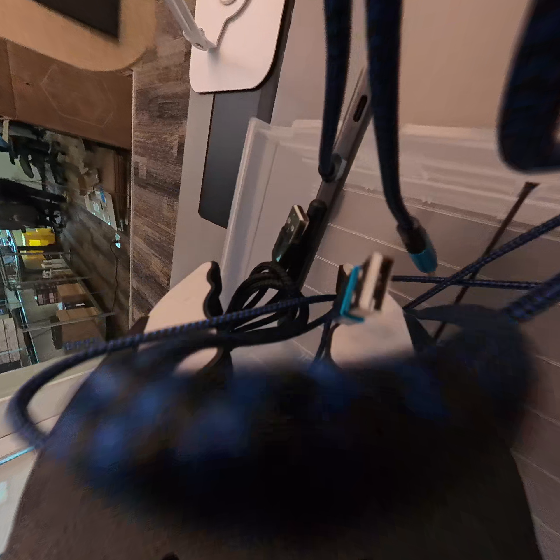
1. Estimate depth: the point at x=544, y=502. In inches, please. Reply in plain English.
The depth of the point at x=544, y=502 is 6.2 in.
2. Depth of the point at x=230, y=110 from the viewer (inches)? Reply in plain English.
Judging by eye, the point at x=230, y=110 is 11.9 in from the camera.
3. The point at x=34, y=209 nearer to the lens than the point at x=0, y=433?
no
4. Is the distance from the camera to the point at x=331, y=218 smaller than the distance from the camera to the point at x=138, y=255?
yes
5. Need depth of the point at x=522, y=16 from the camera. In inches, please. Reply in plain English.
The distance from the camera to the point at x=522, y=16 comes out to 5.5 in.
